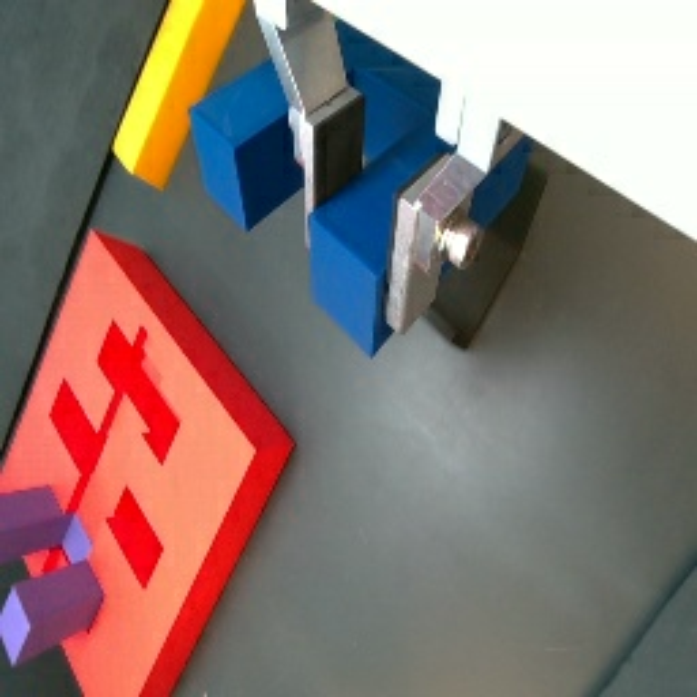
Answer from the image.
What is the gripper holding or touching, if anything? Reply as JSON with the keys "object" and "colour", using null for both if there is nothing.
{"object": "block", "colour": "blue"}
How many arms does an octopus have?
An octopus has eight arms.
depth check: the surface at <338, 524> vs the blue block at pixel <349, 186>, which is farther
I'd go with the surface at <338, 524>.
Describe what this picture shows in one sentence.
A robot gripper is over a dark grey surface with a blue block at its fingers, near a red board with cut-out slots, a purple piece and a yellow block.
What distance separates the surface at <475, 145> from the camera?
Somewhere near 10.4cm.
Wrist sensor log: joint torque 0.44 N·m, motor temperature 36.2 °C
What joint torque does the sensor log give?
0.44 N·m
